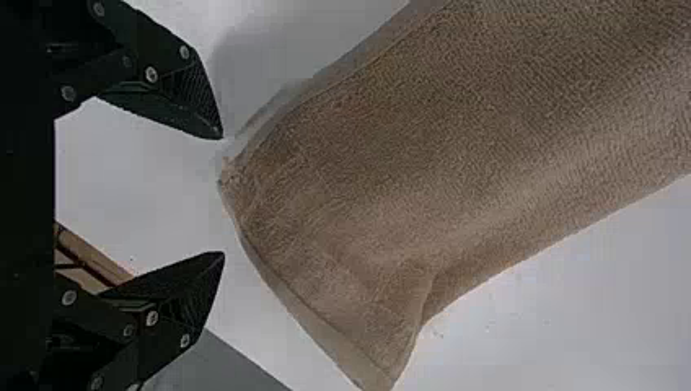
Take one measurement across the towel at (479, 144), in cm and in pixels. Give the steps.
Physical size ≈ 14.4 cm
Edge pixels: (390, 21), (551, 243)
Size in pixels = √((551 − 390)² + (243 − 21)²) = 274 px
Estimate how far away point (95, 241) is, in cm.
24.0
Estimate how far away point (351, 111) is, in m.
0.18
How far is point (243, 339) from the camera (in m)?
0.28
